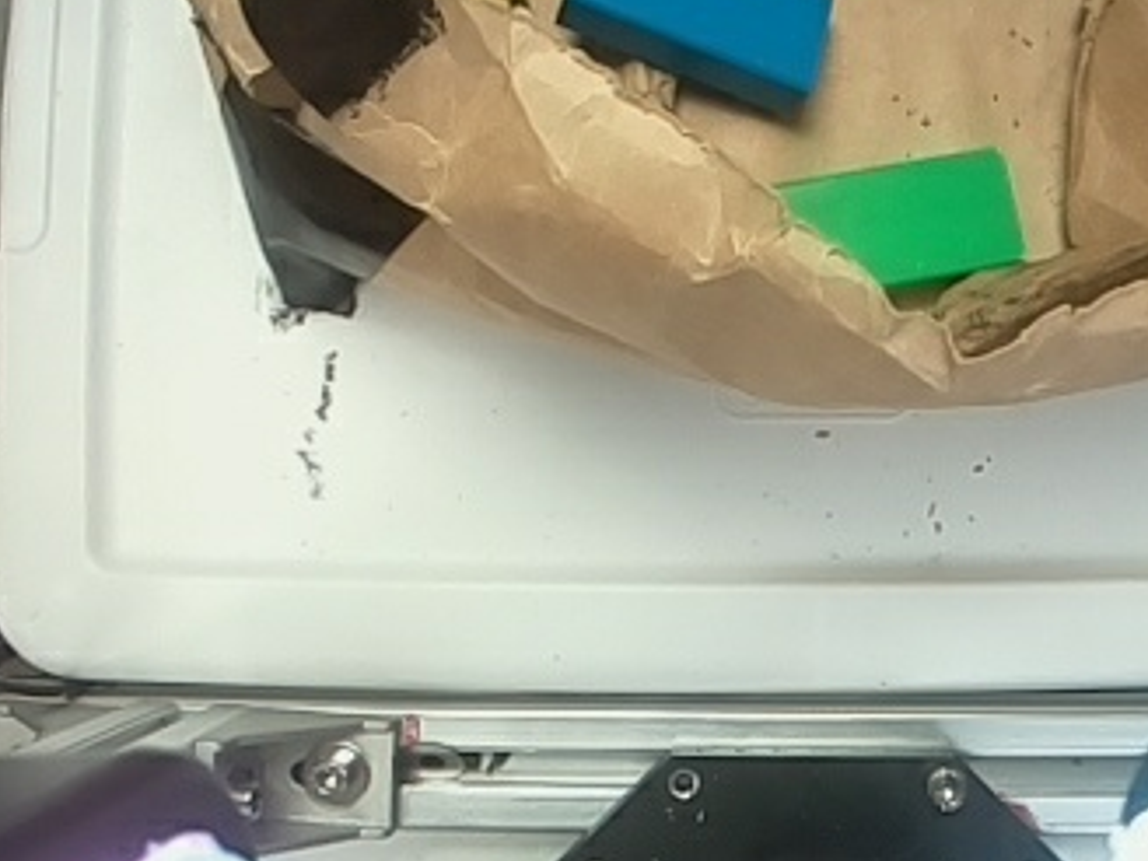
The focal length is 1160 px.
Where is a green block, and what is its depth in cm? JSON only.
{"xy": [922, 222], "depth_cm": 26.8}
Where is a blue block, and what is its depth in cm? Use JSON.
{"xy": [680, 5], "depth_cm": 26.1}
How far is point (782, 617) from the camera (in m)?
0.28
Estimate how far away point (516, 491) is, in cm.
28.0
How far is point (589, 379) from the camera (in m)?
0.28
